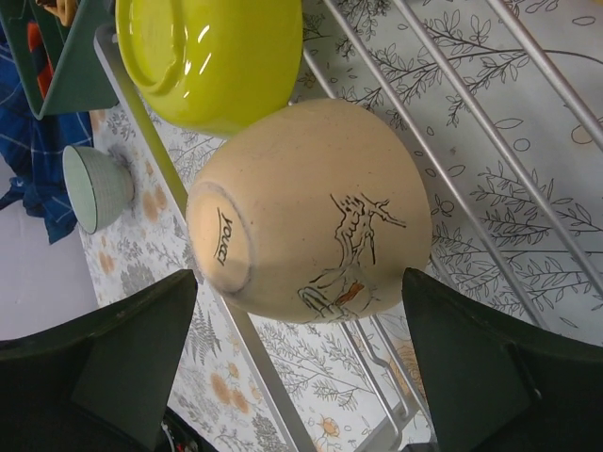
Considering the pale mint bowl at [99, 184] and the dish rack at [386, 438], the one nearest the gripper tips turns out to be the dish rack.
